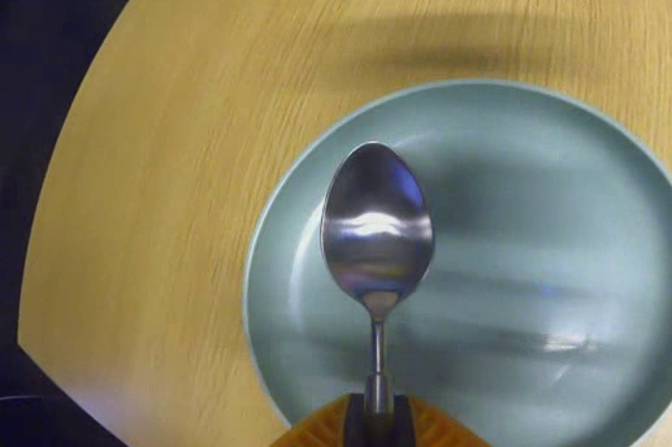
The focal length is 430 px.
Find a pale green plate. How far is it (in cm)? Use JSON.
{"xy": [545, 334], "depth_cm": 16.7}
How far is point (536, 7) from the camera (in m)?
0.203
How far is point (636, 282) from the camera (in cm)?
15.8
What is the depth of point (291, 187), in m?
0.196
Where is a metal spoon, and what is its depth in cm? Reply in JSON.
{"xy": [377, 221], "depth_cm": 13.9}
